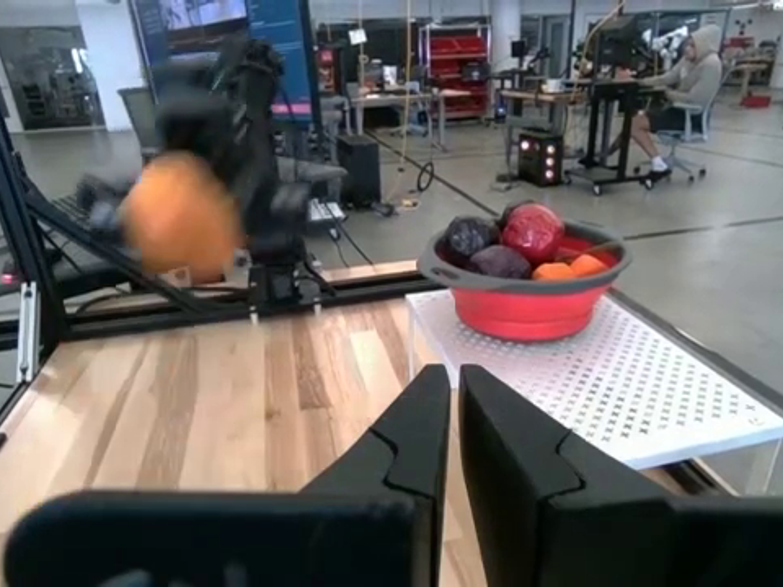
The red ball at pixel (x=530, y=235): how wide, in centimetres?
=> 5.6
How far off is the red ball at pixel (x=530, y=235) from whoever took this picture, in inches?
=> 20.2
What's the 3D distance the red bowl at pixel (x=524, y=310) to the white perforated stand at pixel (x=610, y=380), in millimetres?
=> 95
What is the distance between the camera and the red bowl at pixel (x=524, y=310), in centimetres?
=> 47.6
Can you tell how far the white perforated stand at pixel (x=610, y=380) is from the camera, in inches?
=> 17.9
